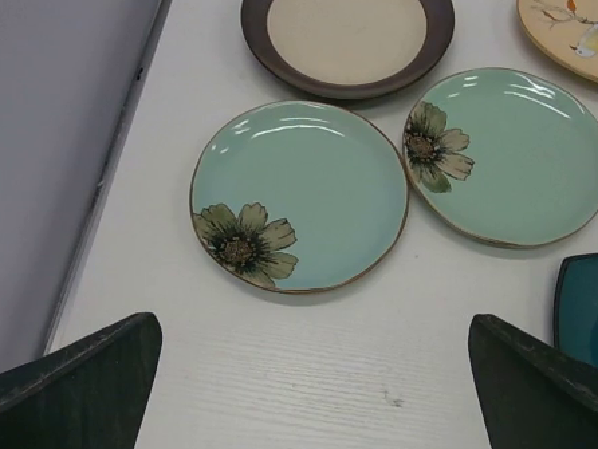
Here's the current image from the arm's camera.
Estimate how far from the lens the point at (595,445) is. -> 7.4 centimetres
The point at (15,50) or the point at (146,48): which one is farther away from the camera? -> the point at (146,48)
Please tell me whether the point at (396,441) or the point at (268,103) is farther from the camera. -> the point at (268,103)
